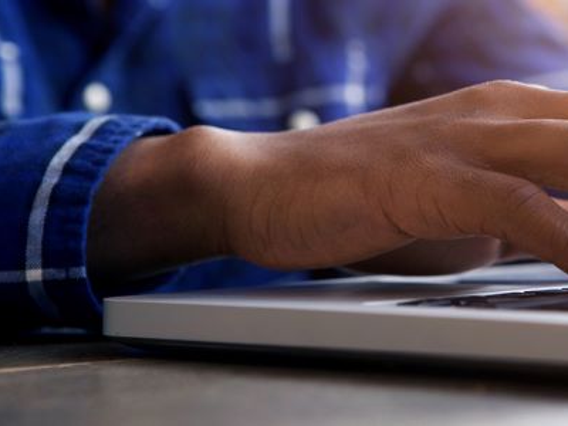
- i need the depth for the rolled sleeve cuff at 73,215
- That's 24.2 in.
